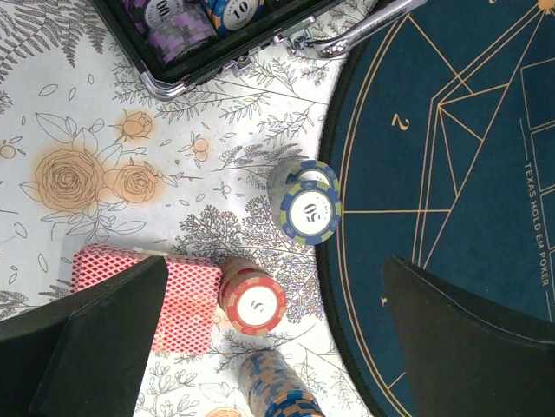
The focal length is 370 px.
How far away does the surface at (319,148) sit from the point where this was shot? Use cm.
29.7 centimeters
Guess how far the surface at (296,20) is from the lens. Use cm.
24.3 centimeters
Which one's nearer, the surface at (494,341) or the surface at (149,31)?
the surface at (494,341)
